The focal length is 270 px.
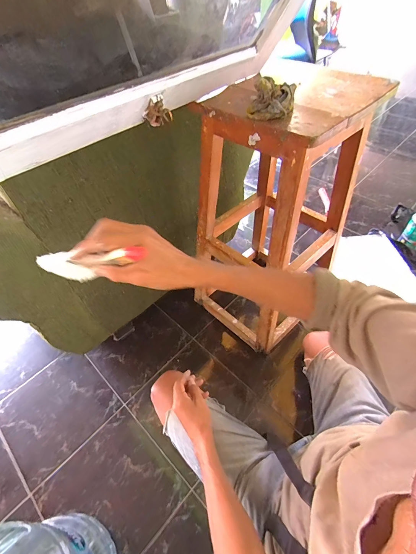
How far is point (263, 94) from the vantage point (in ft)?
1.465

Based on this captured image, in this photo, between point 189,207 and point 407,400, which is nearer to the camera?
point 407,400

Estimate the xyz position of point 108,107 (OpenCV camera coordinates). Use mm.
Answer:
(-141, -241, 387)

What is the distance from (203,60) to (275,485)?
2.437ft

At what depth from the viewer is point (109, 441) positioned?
2.567ft

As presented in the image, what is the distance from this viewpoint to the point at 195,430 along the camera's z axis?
53.9 centimetres

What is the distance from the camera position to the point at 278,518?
0.434m

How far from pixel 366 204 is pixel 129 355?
1292 mm

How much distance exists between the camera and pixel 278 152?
1.565 ft

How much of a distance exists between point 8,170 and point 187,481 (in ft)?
2.609

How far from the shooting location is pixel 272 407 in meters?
0.832

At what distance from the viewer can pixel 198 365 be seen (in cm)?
90.9

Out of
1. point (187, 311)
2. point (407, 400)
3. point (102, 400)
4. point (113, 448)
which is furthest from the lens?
point (187, 311)

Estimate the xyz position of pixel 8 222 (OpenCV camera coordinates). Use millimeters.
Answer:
(-371, -101, 506)

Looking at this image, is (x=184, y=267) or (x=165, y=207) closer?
(x=184, y=267)

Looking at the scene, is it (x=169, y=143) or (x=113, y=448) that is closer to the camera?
(x=169, y=143)

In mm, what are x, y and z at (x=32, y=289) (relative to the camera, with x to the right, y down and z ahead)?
(-398, 28, 618)

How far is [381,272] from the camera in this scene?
1.078 metres

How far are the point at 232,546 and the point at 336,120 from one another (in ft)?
2.099

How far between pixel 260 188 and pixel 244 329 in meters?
0.476

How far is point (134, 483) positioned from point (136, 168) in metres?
0.808

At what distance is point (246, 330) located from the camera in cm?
92.9

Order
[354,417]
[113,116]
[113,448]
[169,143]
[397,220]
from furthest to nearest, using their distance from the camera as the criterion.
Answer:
[397,220], [113,448], [169,143], [354,417], [113,116]
